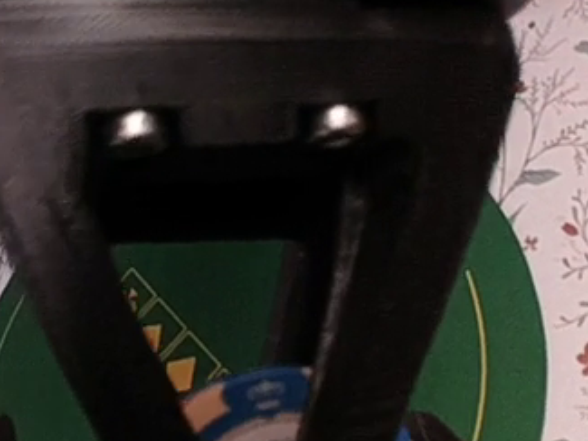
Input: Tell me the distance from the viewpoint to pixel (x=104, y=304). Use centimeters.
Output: 6.1 centimeters
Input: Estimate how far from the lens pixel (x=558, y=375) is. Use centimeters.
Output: 30.9 centimeters
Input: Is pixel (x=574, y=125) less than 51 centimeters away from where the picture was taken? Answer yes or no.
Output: yes
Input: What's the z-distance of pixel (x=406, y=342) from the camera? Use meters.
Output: 0.071 meters
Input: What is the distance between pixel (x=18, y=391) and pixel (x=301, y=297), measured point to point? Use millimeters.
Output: 464 millimeters
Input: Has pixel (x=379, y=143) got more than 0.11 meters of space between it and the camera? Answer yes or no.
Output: no
